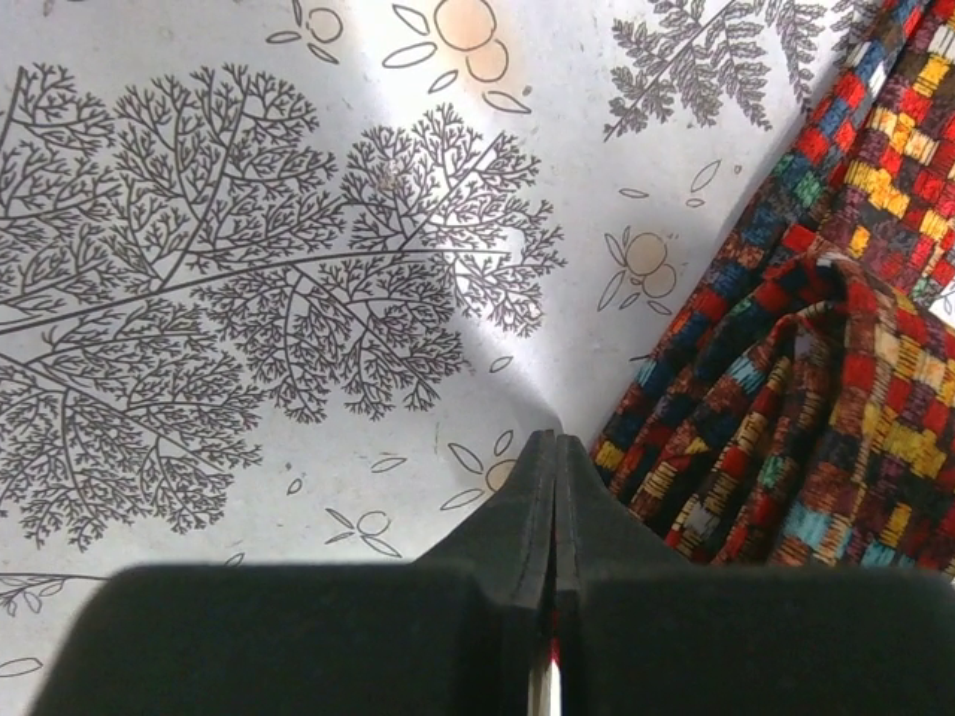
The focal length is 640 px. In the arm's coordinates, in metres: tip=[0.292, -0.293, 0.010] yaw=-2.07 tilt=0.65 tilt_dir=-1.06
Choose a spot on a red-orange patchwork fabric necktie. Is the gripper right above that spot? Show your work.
Red-orange patchwork fabric necktie: pixel (813, 433)
Going straight down, the gripper lands at: (553, 438)
Gap right in the picture ≈ 0.034 m
Gap up in the picture ≈ 0.016 m
Picture right, in the arm's axes = (cos(yaw), sin(yaw)) = (cos(-2.07), sin(-2.07)) = (-0.479, -0.878)
Picture up, in the arm's axes = (-sin(yaw), cos(yaw)) = (0.878, -0.479)
Move = gap right · picture right + gap up · picture up = 0.034 · (-0.479, -0.878) + 0.016 · (0.878, -0.479) = (-0.002, -0.038) m
New position = tip + move = (0.292, -0.293) + (-0.002, -0.038) = (0.290, -0.331) m
Distance to move = √((-0.002)² + (-0.038)²) = 0.038 m
Lined up (within 0.02 m)? 0.038 ≥ 0.02, so no
